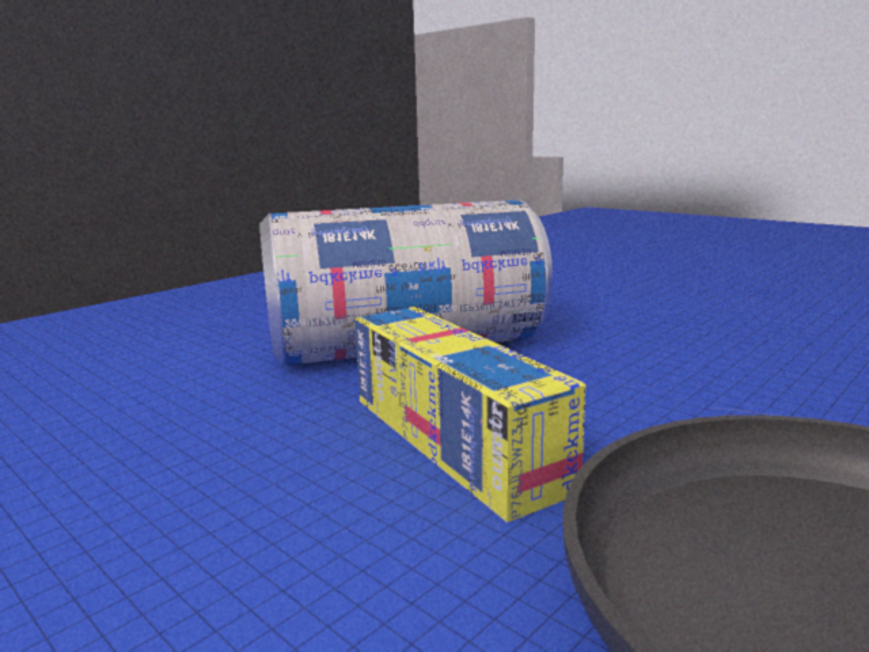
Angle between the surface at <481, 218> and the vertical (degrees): 60
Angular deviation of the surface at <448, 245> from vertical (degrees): 36
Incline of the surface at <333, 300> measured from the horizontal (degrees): 87
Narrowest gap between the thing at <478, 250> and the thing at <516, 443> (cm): 1.8
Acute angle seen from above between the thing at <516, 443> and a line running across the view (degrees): 60
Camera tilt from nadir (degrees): 73
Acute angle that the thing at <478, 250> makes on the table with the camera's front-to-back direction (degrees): 76
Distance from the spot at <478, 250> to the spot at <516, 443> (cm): 12.5
